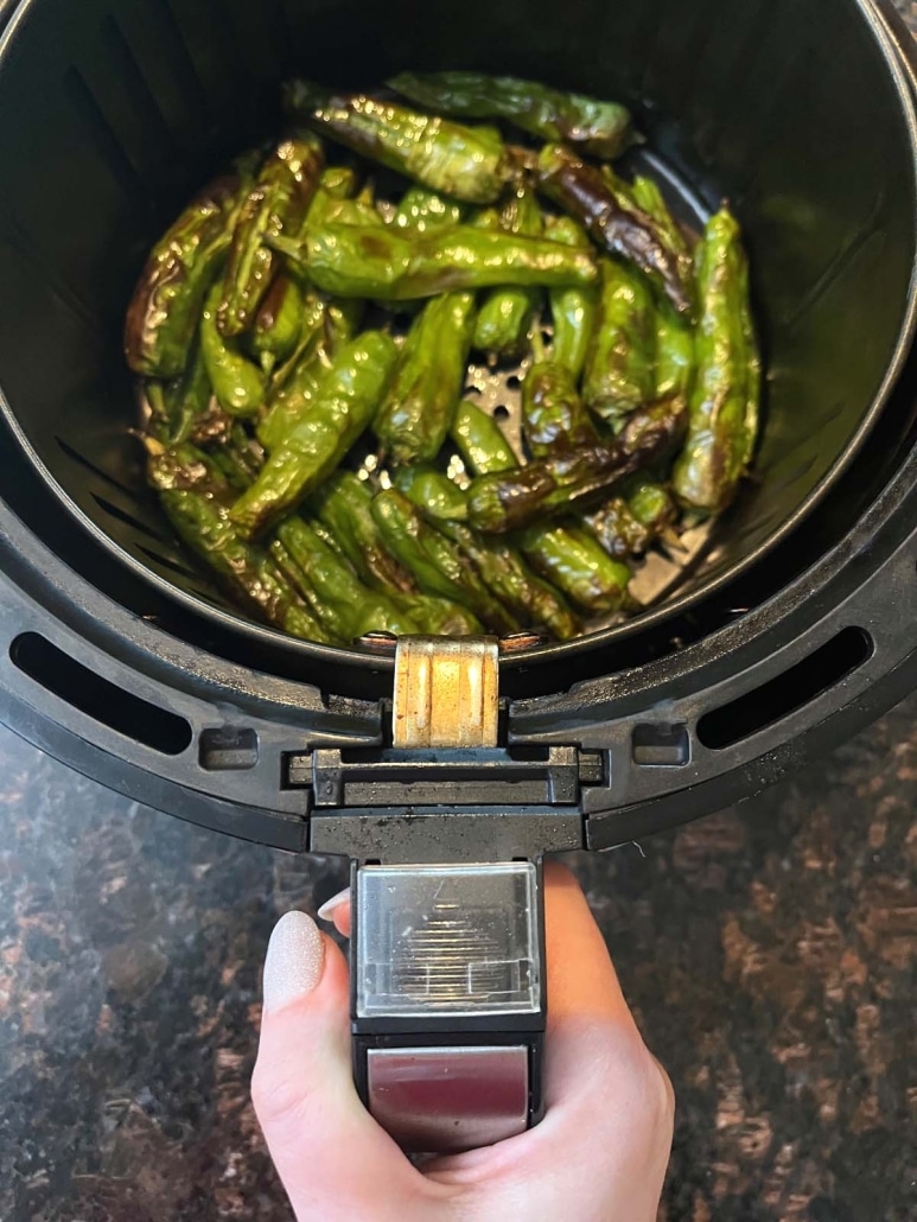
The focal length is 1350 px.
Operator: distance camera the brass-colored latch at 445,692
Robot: 28.9 centimeters.
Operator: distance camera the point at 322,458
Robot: 39.5 centimeters.
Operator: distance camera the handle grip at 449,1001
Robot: 27.0 centimeters.
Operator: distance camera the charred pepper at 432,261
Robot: 40.7 centimeters.
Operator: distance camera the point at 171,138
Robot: 40.1 centimeters.
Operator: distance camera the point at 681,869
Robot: 39.1 centimeters.
